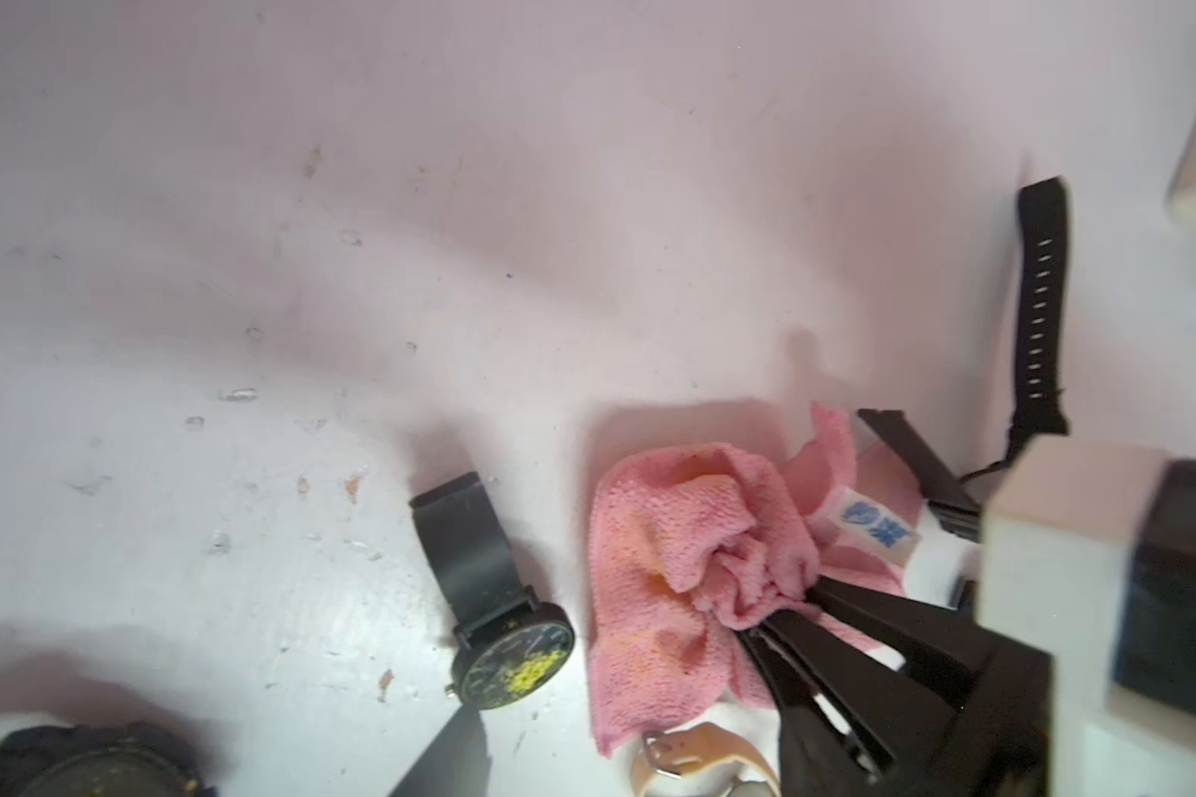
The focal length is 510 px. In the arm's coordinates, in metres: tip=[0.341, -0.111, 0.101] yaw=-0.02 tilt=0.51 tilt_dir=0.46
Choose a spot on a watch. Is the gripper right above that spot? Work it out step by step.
Watch: at (515, 634)
Spot straight below the gripper: (513, 550)
Offset right in the picture ≈ -0.005 m
Offset up in the picture ≈ -0.017 m
Picture right, in the arm's axes = (cos(yaw), sin(yaw)) = (cos(-0.02), sin(-0.02)) = (1.000, -0.020)
Picture up, in the arm's axes = (-sin(yaw), cos(yaw)) = (0.020, 1.000)
Move = offset right · picture right + offset up · picture up = -0.005 · (1.000, -0.020) + (-0.017) · (0.020, 1.000) = (-0.005, -0.017) m
Goal = tip + move = (0.341, -0.111) + (-0.005, -0.017) = (0.336, -0.128) m
Length of the move = √((-0.005)² + (-0.017)²) = 0.018 m
Lined up (within 0.02 m)? 0.018 < 0.02, so yes
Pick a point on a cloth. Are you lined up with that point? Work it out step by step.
Cloth: at (713, 533)
Spot straight below the gripper: (513, 550)
Offset right in the picture ≈ 0.062 m
Offset up in the picture ≈ 0.005 m
Picture right, in the arm's axes = (cos(yaw), sin(yaw)) = (cos(-0.02), sin(-0.02)) = (1.000, -0.020)
Picture up, in the arm's axes = (-sin(yaw), cos(yaw)) = (0.020, 1.000)
Move = offset right · picture right + offset up · picture up = 0.062 · (1.000, -0.020) + 0.005 · (0.020, 1.000) = (0.062, 0.004) m
Goal = tip + move = (0.341, -0.111) + (0.062, 0.004) = (0.403, -0.107) m
Length of the move = √(0.062² + 0.004²) = 0.062 m
Lined up (within 0.02 m)? 0.062 ≥ 0.02, so no
